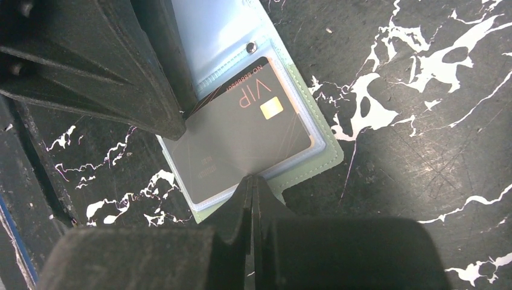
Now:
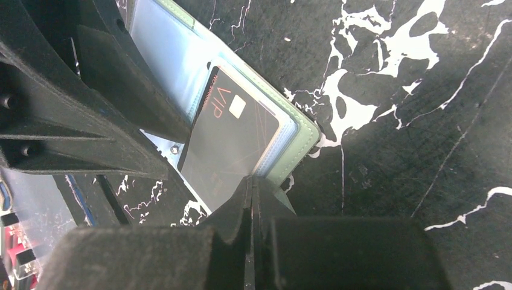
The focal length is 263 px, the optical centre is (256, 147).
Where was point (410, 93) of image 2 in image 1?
[429, 108]
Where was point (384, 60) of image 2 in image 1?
[415, 75]
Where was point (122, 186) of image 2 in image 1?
[59, 141]
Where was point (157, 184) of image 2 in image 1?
[119, 146]
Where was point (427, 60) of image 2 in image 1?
[450, 85]
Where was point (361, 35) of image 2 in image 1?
[401, 48]
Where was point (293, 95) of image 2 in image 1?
[319, 85]
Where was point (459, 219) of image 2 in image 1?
[440, 217]
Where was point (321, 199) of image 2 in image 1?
[322, 187]
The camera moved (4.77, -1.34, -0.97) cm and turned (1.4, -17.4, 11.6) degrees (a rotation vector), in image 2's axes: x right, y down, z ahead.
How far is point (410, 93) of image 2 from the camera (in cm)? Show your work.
Same point in image 1: (429, 108)
Lens distortion: small
Without the rotation = (429, 108) rotated by (-1.4, 17.4, -11.6) degrees = (559, 50)
Shift in x = 559 - 410 = 149 px
Pixels from centre = 559 - 256 = 303 px
Depth = (focal length × move right - pixels from centre × move ahead) / shift = (263 × 4.77 - 303 × (-0.97)) / 149 = (1254.51 - (-293.91)) / 149 = 1548.42 / 149 = 10.4 cm
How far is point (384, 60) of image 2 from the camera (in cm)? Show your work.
Same point in image 1: (415, 75)
Lens distortion: small
Without the rotation = (415, 75) rotated by (-1.4, 17.4, -11.6) degrees = (526, 15)
Shift in x = 526 - 384 = 142 px
Pixels from centre = 526 - 256 = 270 px
Depth = (focal length × move right - pixels from centre × move ahead) / shift = (263 × 4.77 - 270 × (-0.97)) / 142 = (1254.51 - (-261.9)) / 142 = 1516.41 / 142 = 10.7 cm
